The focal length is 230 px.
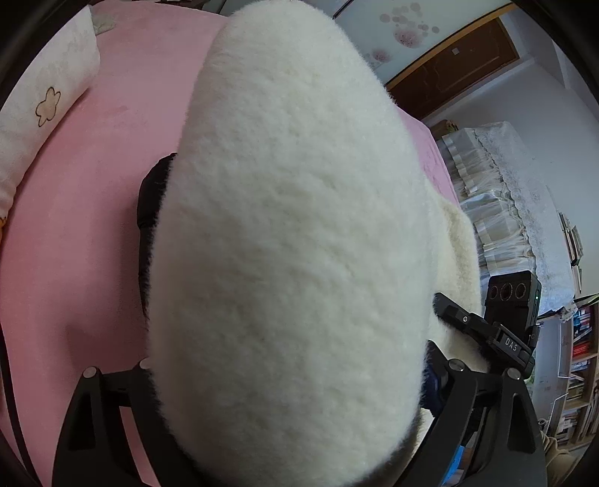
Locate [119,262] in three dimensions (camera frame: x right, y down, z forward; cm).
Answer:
(-23.4, 1.0, 23.4)

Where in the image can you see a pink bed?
(94, 187)

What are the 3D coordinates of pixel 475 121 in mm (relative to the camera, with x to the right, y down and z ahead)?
(1863, -1401, 1587)

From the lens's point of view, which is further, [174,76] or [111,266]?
[174,76]

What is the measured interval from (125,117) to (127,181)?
6.02 inches

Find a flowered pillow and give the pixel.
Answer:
(45,112)

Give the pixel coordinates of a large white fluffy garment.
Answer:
(292,240)

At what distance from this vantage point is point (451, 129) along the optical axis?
148.9 cm

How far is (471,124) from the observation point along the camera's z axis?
159.6 cm

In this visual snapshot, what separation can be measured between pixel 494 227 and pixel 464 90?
6.173 ft

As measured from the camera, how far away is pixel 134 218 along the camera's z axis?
0.258 m

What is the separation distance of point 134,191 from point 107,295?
151mm

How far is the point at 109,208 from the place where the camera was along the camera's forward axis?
0.239 meters

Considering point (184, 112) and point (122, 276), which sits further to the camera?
point (184, 112)

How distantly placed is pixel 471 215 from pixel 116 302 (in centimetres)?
178.2

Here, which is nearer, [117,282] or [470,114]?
[117,282]

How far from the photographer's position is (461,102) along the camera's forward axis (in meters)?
1.731

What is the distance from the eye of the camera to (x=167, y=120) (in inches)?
12.81

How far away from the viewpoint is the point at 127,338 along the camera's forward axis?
0.216 metres

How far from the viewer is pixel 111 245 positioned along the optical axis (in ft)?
0.763
